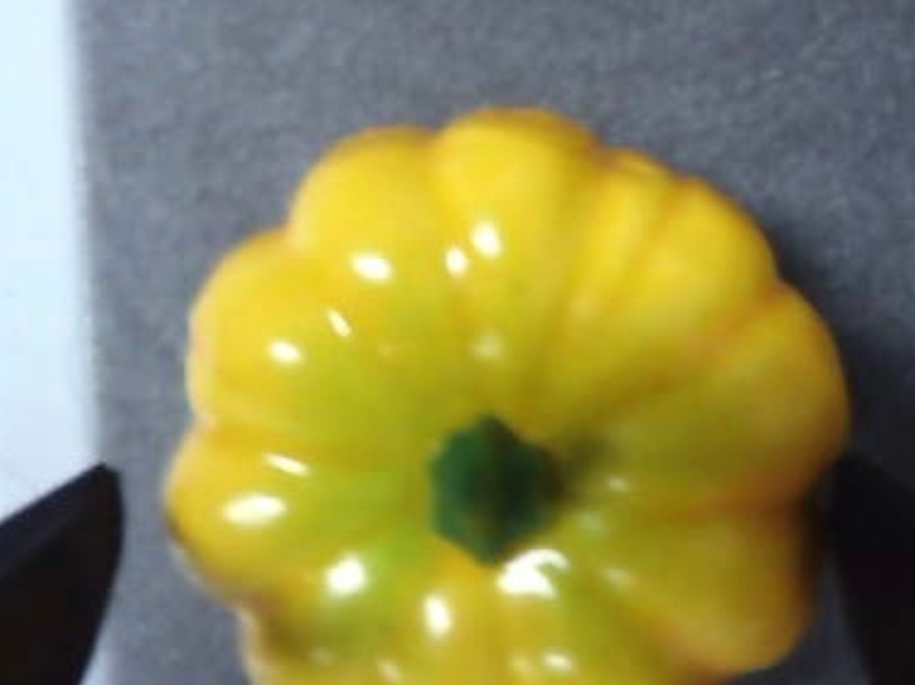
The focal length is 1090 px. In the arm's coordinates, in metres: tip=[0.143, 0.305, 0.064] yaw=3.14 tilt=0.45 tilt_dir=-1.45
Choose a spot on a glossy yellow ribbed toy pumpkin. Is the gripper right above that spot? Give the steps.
Glossy yellow ribbed toy pumpkin: at (504, 456)
Going straight down, the gripper lands at: (483, 498)
Offset right in the image ≈ 0.002 m
Offset up in the image ≈ 0.007 m
Image right, in the arm's axes = (cos(yaw), sin(yaw)) = (cos(3.14), sin(3.14)) = (-1.000, 0.002)
Image up, in the arm's axes = (-sin(yaw), cos(yaw)) = (-0.002, -1.000)
Move = offset right × image right + offset up × image up = 0.002 × (-1.000, 0.002) + 0.007 × (-0.002, -1.000) = (-0.002, -0.007) m
New position = tip + move = (0.143, 0.305) + (-0.002, -0.007) = (0.141, 0.298) m
Distance to move = √((-0.002)² + (-0.007)²) = 0.007 m
Lined up (within 0.02 m)? 0.007 < 0.02, so yes
